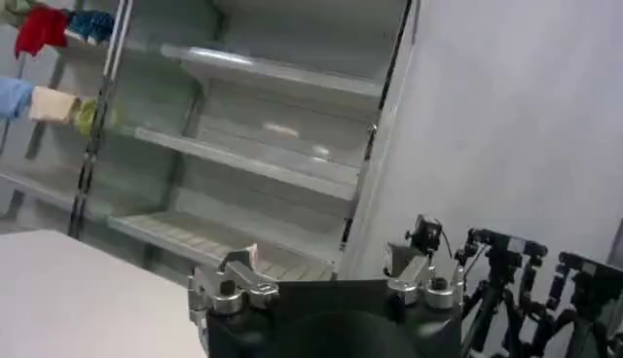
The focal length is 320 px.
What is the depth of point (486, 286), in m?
1.08
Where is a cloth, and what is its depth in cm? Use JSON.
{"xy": [16, 89], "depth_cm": 139.4}
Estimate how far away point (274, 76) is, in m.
1.14
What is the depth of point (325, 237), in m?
1.41
